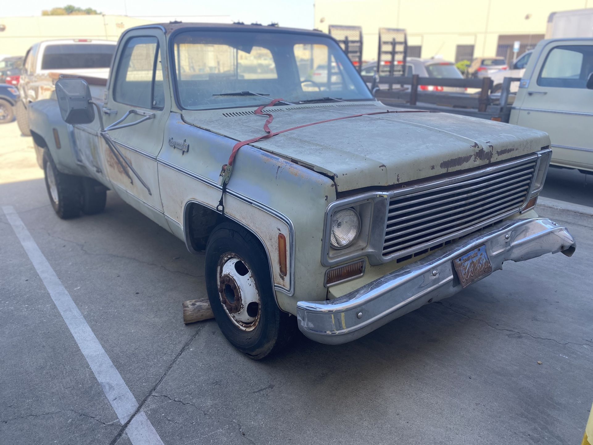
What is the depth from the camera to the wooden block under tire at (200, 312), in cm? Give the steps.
Edge pixels: (183, 315), (211, 309)
Real size across the line of sight ≈ 21.4 cm
Size in pixels = √((211 − 183)² + (315 − 309)²) = 29 px
Focal length ≈ 460 px
Distance = focal length × real size / size in pixels = 460 × 21.4 / 29 = 339.4 cm
